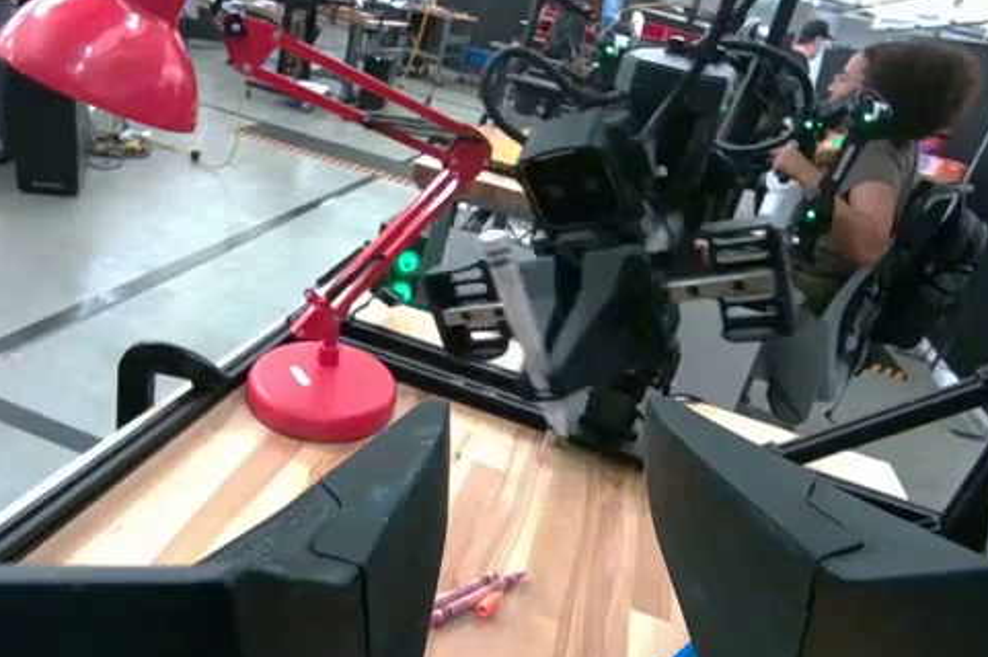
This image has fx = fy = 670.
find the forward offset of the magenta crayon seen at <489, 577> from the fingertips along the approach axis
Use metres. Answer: 0.32 metres
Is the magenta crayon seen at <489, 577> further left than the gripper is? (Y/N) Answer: Y
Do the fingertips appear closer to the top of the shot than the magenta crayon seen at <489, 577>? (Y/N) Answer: Y
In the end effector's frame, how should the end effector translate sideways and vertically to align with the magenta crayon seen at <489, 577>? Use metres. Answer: left by 0.01 metres, then down by 0.31 metres
